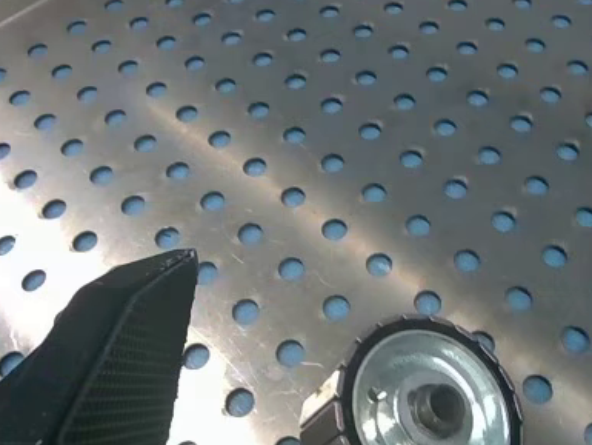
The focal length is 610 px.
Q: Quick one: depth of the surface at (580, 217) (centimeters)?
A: about 17.6 centimeters
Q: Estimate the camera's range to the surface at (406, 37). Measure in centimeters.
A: about 21.9 centimeters
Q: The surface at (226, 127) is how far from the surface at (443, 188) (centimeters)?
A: about 7.3 centimeters
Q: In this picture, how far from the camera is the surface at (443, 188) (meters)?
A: about 0.184 meters
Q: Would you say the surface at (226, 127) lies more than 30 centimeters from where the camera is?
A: no
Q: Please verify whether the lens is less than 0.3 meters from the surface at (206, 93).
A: yes
